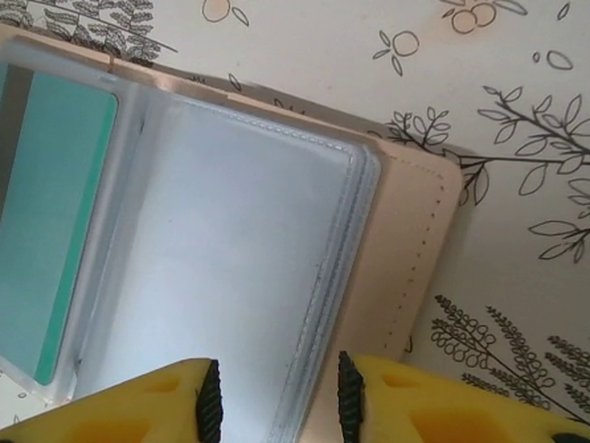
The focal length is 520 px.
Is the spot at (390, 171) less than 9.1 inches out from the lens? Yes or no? Yes.
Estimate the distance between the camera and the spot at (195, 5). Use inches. Approx. 5.3 inches.
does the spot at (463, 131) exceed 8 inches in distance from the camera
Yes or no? No.
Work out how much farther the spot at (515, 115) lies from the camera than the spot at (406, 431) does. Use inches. Approx. 1.5 inches.
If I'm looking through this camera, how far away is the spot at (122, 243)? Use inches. Approx. 5.4 inches.
